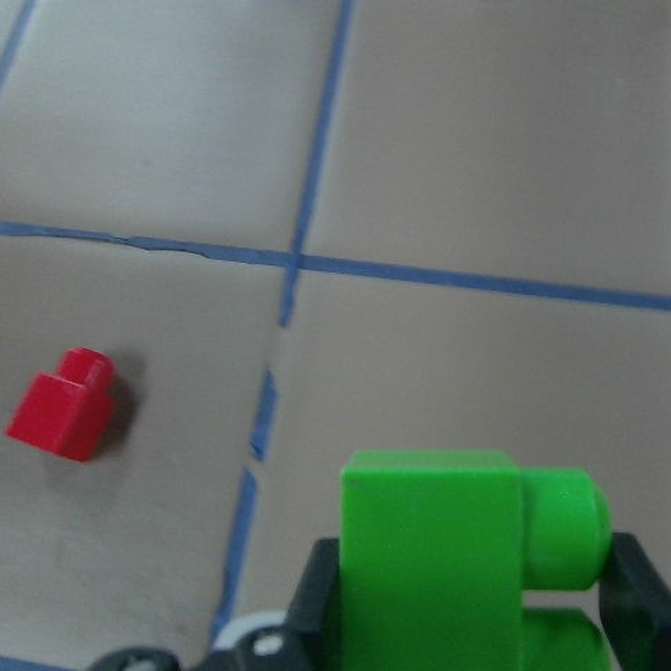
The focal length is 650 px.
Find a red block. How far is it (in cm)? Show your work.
Pixel: (63, 413)
Opposite edges: (45, 450), (91, 351)
Size in pixels = sqrt((91 - 45)^2 + (450 - 351)^2) = 109 px
True size ≈ 5.6 cm
Depth = focal length * true size / size in pixels = 650 * 5.6 / 109 = 33.4 cm
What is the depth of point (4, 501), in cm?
34.8
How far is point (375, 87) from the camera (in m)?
0.433
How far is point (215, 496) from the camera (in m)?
0.345
